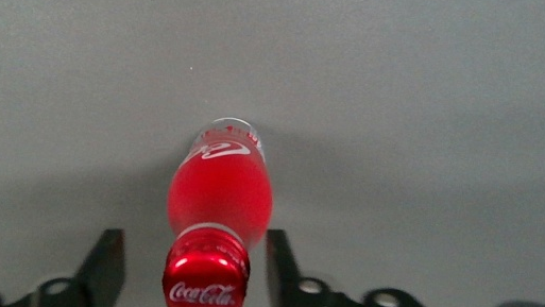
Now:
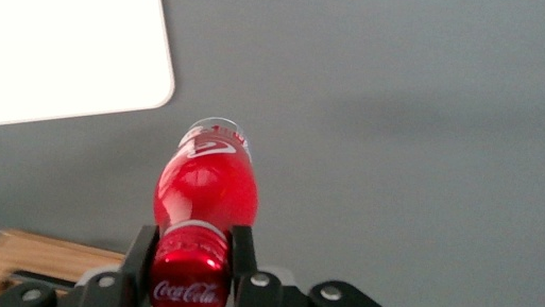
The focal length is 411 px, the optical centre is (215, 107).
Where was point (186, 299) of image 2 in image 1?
moved
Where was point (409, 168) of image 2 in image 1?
[340, 239]
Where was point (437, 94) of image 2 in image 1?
[379, 104]
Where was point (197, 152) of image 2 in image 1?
moved
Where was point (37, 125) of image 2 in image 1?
out of view
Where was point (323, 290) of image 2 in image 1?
on the gripper
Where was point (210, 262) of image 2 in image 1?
moved
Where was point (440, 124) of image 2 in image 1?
[389, 160]
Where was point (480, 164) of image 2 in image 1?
[464, 232]
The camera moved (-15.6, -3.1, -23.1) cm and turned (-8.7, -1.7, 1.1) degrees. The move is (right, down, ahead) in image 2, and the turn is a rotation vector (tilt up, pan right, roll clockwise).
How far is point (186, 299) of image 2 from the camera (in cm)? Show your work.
In image 1: it moved, so can't triangulate
Depth by eye ≈ 12.4 cm
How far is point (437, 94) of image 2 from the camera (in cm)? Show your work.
In image 1: (379, 104)
Lens distortion: small
Without the rotation = (379, 104) rotated by (8.7, 1.7, -1.1) degrees = (395, 37)
Disparity in y = 37 − 94 = -57 px
Pixels from centre = 37 − 107 = -70 px
Depth = (focal length × move down − pixels from centre × move ahead) / disparity = (411 × (-3.1) − (-70) × (-23.1)) / (-57) = (-1274.1 − 1617) / (-57) = -2891.1 / (-57) = 50.7 cm
